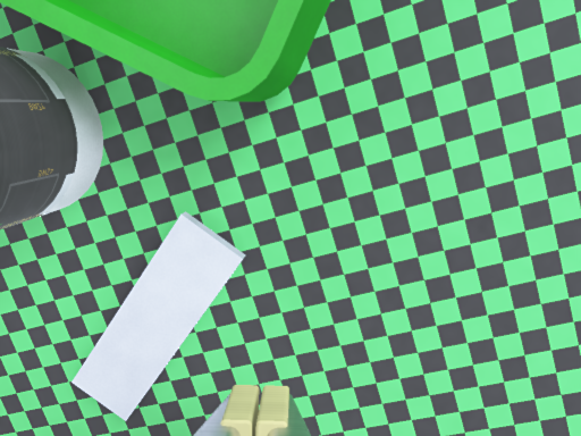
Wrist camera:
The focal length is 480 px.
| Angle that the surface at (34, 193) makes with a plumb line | 0° |
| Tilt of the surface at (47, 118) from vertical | 0° |
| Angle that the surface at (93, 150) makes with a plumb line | 0° |
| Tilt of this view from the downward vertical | 16° |
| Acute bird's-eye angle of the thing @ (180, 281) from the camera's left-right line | 55° |
